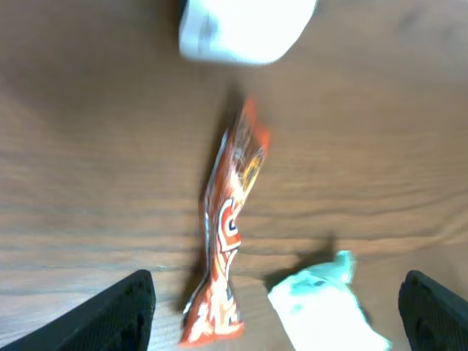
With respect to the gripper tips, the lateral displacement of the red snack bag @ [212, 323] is 4 centimetres left.
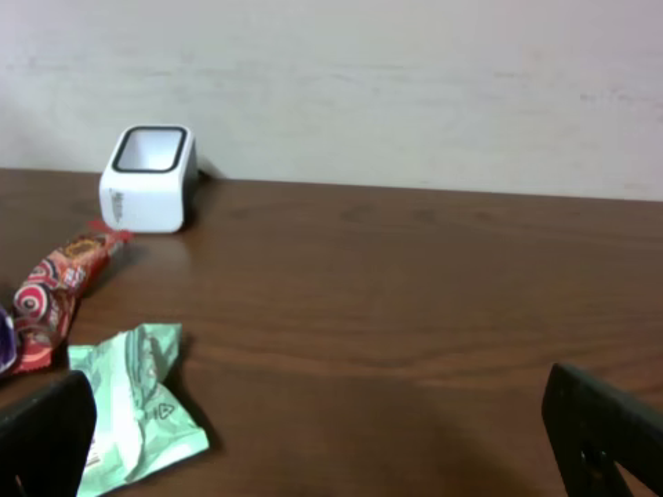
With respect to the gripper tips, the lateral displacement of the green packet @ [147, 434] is 9 centimetres left.
